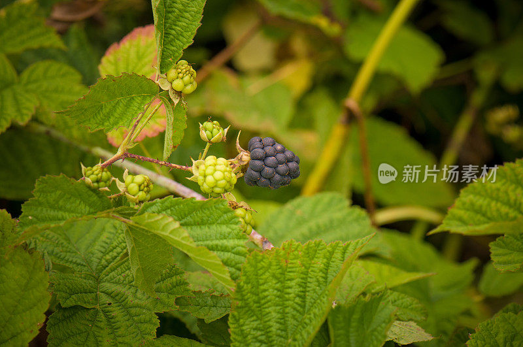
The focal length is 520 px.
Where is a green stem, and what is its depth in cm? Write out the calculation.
Position in the image: (139, 170)
Edge pixels: (31, 121), (272, 247)
Size in the image = √((272 - 31)² + (247 - 121)²) = 272 px
Physical size ≈ 9.3 cm
Depth = focal length × physical size / size in the image = 520 × 9.3 / 272 = 17.8 cm
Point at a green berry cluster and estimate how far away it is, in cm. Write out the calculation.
Position in the image: (216, 176)
Edge pixels: (206, 157), (223, 193)
Size in the image = √((223 - 206)² + (193 - 157)²) = 40 px
Physical size ≈ 1.2 cm
Depth = focal length × physical size / size in the image = 520 × 1.2 / 40 = 15.6 cm
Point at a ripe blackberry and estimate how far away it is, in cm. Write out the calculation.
Position in the image: (270, 164)
Edge pixels: (248, 148), (297, 178)
Size in the image = √((297 - 248)² + (178 - 148)²) = 57 px
Physical size ≈ 1.8 cm
Depth = focal length × physical size / size in the image = 520 × 1.8 / 57 = 16.4 cm
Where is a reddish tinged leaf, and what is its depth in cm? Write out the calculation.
Position in the image: (140, 64)
Edge pixels: (131, 31), (140, 140)
Size in the image = √((140 - 131)² + (140 - 31)²) = 109 px
Physical size ≈ 4.4 cm
Depth = focal length × physical size / size in the image = 520 × 4.4 / 109 = 21.0 cm
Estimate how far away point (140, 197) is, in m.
0.161
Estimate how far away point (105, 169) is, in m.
0.167
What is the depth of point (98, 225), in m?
0.194
